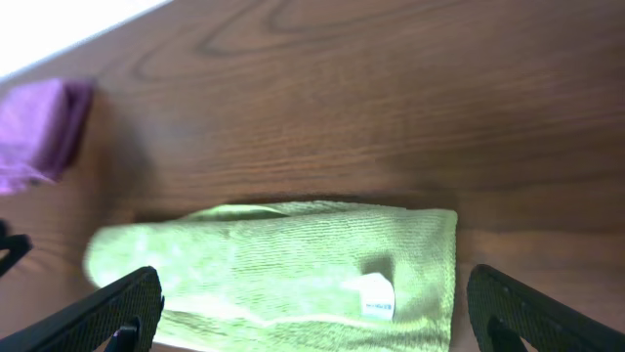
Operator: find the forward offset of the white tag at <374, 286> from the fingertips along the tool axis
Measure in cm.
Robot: 6.6 cm
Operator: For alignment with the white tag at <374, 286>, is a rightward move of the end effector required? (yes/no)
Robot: Yes
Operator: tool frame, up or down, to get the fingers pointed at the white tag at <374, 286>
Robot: Down
